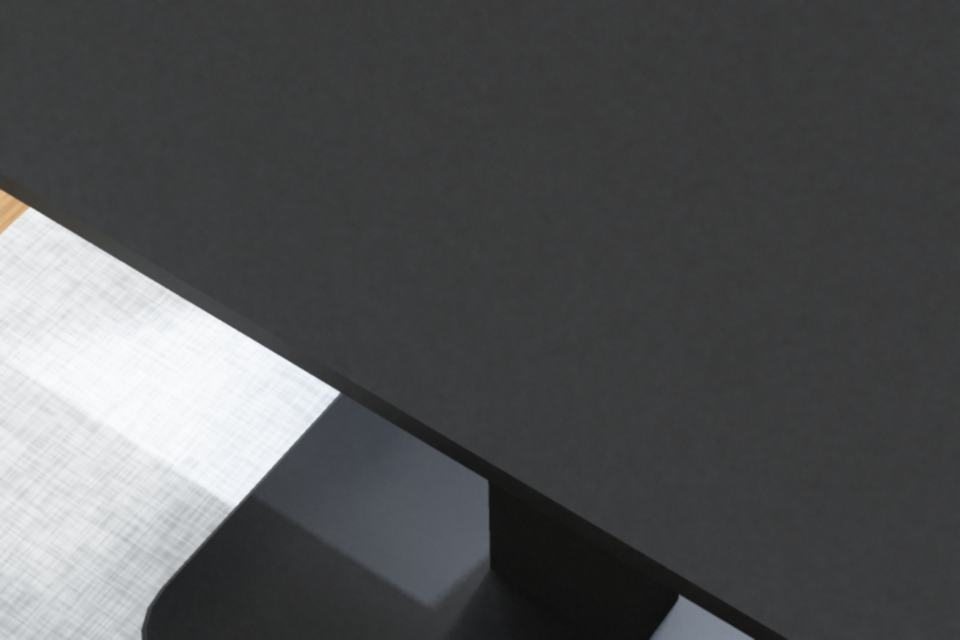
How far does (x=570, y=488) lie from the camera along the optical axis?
507 mm

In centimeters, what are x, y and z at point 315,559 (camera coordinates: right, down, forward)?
(-5.3, 7.7, 60.2)

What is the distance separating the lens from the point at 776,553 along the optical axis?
46.5cm

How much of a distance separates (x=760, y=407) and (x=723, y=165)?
7.3 centimetres

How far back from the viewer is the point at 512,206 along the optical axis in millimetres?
431

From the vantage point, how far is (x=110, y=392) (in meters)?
0.66

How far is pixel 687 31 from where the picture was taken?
13.96 inches

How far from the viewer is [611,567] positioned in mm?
547

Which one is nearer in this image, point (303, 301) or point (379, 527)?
point (303, 301)

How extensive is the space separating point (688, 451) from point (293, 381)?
23.1 centimetres

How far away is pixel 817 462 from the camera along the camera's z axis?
42.7cm

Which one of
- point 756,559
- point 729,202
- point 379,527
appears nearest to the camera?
point 729,202

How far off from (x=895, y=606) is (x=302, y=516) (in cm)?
22.7

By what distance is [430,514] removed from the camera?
61.2 centimetres

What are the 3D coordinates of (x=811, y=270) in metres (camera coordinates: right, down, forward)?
(0.067, -0.010, 0.381)

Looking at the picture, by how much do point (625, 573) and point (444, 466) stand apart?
98mm

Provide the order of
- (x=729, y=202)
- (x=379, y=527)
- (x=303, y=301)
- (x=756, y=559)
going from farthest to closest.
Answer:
(x=379, y=527) → (x=303, y=301) → (x=756, y=559) → (x=729, y=202)

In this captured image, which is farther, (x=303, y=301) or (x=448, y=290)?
(x=303, y=301)

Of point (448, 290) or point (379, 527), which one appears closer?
point (448, 290)

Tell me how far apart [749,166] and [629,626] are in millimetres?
231

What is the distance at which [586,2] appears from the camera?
1.203ft

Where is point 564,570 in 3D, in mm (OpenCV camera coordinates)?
(26, 76, 567)

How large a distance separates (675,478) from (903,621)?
0.07 metres
